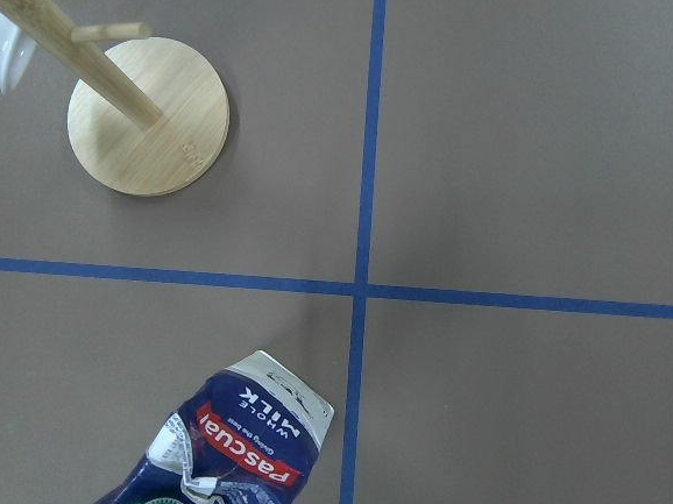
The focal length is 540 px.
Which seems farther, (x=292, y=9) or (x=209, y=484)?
(x=292, y=9)

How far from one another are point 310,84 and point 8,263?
277mm

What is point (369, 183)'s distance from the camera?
16.50 inches

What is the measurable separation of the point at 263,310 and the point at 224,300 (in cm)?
3.1

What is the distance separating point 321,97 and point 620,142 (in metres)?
0.23

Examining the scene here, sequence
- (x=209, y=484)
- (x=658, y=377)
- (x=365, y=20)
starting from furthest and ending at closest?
(x=365, y=20) > (x=658, y=377) > (x=209, y=484)

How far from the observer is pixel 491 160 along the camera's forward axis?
417 mm

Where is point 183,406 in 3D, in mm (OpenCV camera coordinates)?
(-63, 63, 222)

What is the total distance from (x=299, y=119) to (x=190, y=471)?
28.9cm

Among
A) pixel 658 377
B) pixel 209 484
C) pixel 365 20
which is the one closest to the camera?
pixel 209 484

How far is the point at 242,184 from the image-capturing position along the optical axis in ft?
1.39

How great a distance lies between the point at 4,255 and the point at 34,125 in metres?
0.11

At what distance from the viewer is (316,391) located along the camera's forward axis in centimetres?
40.6

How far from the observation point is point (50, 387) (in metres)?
0.41

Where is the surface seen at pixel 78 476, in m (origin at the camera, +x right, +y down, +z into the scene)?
(-0.194, 0.169, 0.406)

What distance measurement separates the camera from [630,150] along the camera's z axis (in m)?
0.41

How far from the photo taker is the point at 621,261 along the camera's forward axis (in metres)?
0.41

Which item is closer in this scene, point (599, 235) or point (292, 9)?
point (599, 235)

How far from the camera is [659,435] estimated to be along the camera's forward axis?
1.289ft

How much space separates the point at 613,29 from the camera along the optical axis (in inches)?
16.66

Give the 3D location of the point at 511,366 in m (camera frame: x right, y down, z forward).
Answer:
(0.129, 0.084, 0.402)

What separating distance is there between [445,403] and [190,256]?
222 mm

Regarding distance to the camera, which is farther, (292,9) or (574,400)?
(292,9)
